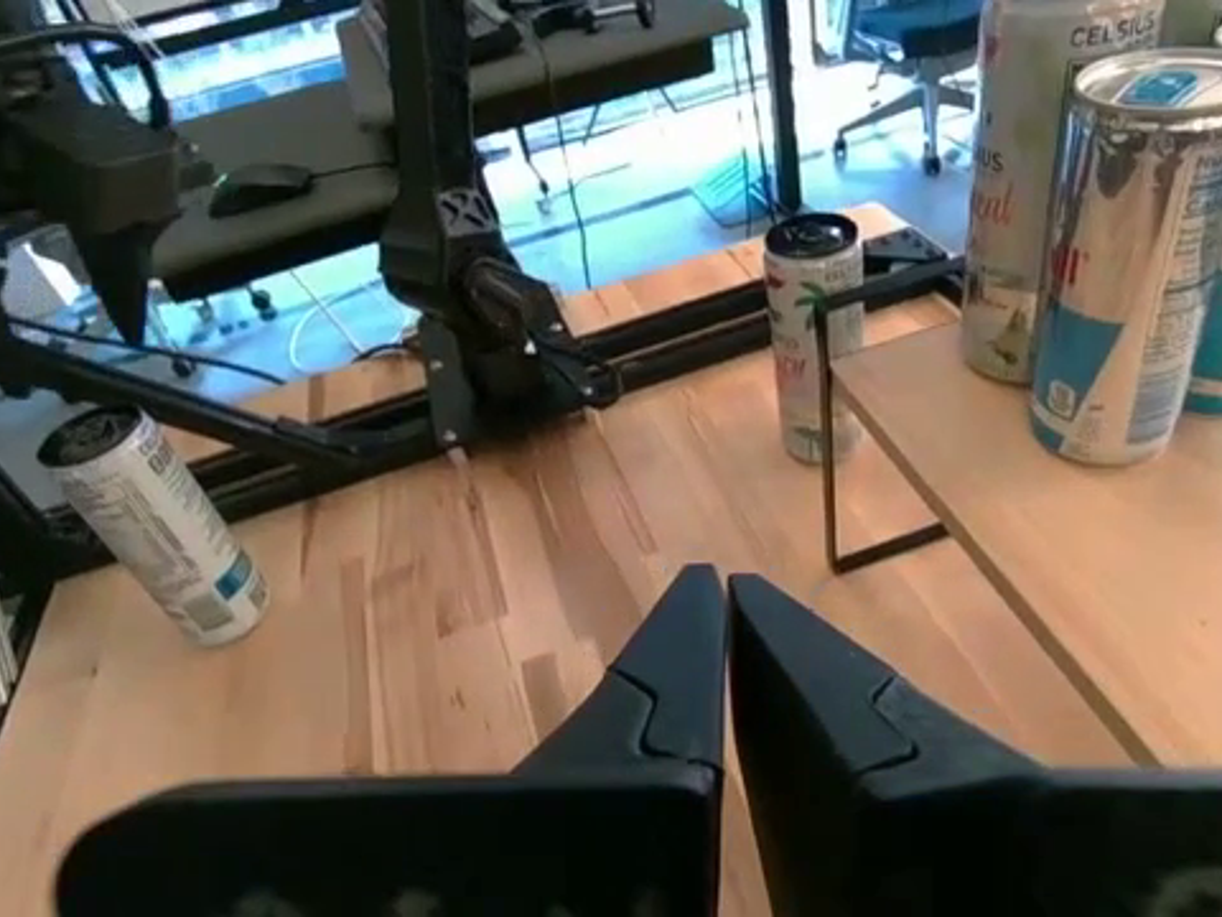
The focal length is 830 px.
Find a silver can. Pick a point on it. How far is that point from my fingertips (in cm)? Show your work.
Where the fingertips would meet: pixel (743, 598), depth ≈ 10.9 cm
Silver can: pixel (1169, 103), depth ≈ 23.7 cm
Forward = object depth - fingertip depth = 23.7 - 10.9 = 12.8 cm
Right of the fingertips ≈ 13.6 cm
Down from the fingertips ≈ -12.1 cm
Total distance = √(forward² + right² + down²) = √(12.8² + 13.6² + (-12.1)²) = 22.3 cm
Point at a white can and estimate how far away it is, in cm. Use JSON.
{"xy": [128, 485], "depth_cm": 44.0}
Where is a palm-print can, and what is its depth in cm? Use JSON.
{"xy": [813, 243], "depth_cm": 47.2}
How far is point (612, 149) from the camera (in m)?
3.400
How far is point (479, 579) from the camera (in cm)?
53.2
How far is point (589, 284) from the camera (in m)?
2.550
